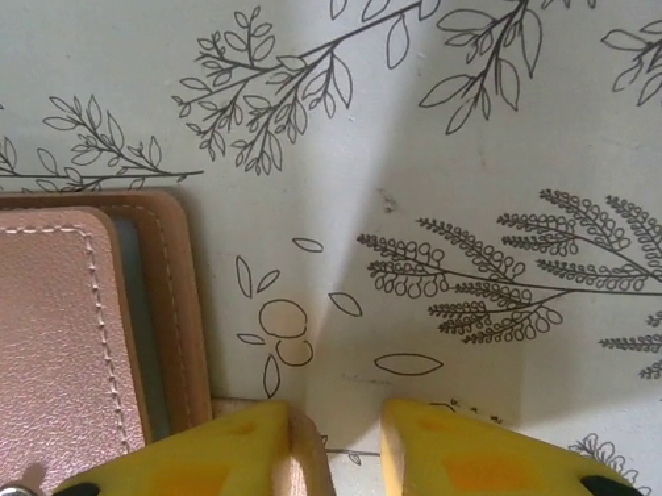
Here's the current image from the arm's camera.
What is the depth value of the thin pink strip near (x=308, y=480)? 0.089m
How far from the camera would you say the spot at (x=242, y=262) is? 0.091m
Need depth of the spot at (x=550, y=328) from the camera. 0.083m
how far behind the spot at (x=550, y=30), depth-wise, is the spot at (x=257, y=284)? 0.021m
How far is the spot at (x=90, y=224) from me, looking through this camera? 0.075m
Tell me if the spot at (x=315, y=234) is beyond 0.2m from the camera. no
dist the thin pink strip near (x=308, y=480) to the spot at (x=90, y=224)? 0.055m
